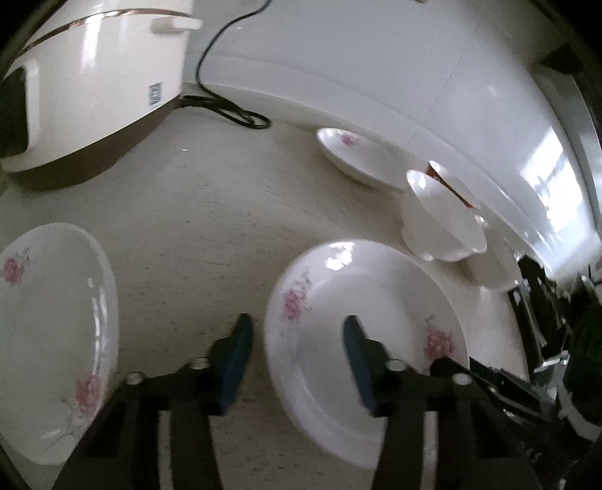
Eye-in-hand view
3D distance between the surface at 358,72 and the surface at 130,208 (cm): 31.8
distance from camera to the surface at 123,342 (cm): 9.0
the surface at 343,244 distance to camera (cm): 15.6
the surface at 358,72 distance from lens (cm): 23.7
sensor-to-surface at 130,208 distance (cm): 13.9
